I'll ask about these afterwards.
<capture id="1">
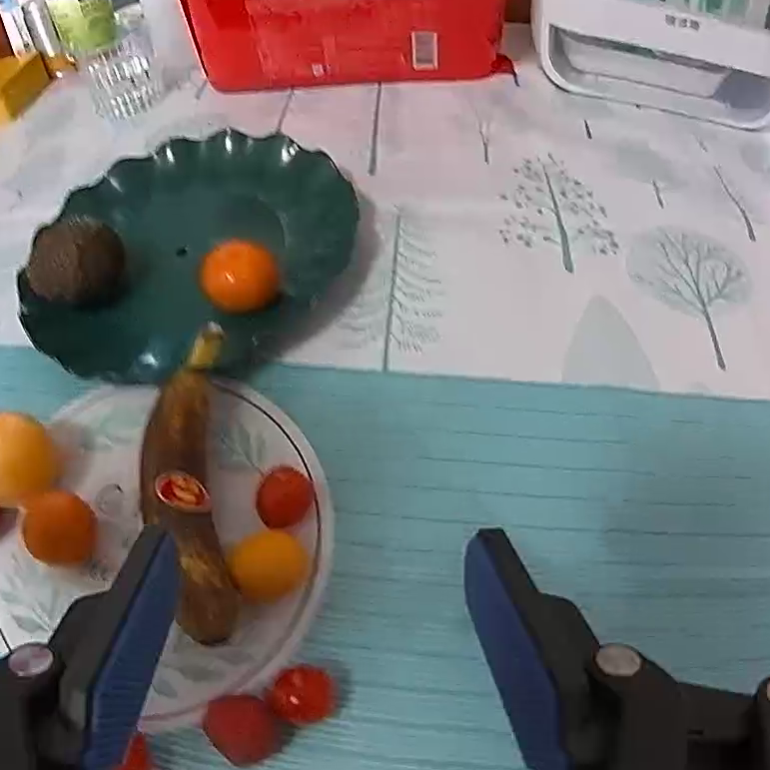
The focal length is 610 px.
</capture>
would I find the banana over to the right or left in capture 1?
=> left
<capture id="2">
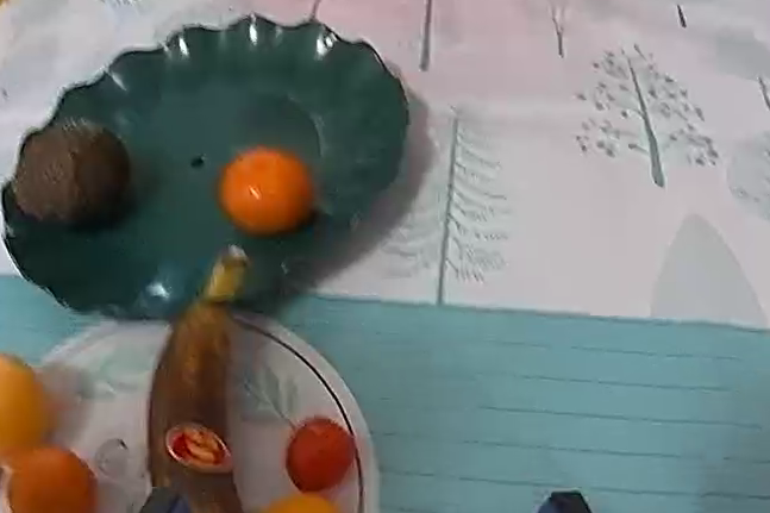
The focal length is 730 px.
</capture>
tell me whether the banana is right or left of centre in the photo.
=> left
